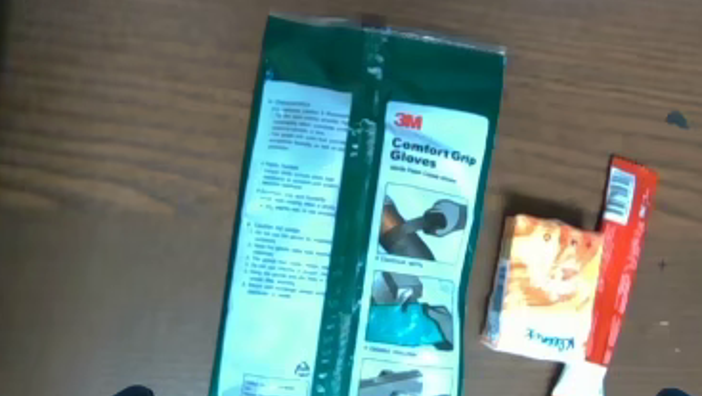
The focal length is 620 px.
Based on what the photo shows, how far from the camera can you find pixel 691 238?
36.8 cm

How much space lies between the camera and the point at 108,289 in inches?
13.29

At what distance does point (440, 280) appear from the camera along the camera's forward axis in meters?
0.337

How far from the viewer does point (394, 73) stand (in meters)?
0.353

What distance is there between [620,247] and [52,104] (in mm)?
328

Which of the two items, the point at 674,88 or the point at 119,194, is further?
the point at 674,88

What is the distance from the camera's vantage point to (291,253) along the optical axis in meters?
0.336

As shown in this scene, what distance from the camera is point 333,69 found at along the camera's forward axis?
0.352 meters

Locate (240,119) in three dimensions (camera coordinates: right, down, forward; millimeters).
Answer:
(-61, -44, 354)

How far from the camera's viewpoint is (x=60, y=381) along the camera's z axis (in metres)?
0.331

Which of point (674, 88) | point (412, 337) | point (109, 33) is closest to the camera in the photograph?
point (412, 337)

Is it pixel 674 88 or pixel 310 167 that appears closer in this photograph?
pixel 310 167

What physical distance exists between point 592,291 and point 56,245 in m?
0.287

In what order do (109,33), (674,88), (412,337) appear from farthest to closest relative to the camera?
(674,88) → (109,33) → (412,337)

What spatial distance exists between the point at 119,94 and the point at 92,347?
5.35 inches

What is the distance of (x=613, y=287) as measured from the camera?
1.147ft

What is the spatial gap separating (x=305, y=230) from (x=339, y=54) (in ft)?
0.335

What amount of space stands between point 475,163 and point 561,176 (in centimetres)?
5.8

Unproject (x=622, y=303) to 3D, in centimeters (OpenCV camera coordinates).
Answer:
(15.9, 6.2, 35.2)

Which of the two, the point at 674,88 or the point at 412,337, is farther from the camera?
the point at 674,88

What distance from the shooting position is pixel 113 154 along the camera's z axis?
0.346 m

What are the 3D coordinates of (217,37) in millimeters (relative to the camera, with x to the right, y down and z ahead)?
(-75, -91, 358)

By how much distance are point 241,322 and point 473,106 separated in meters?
0.175
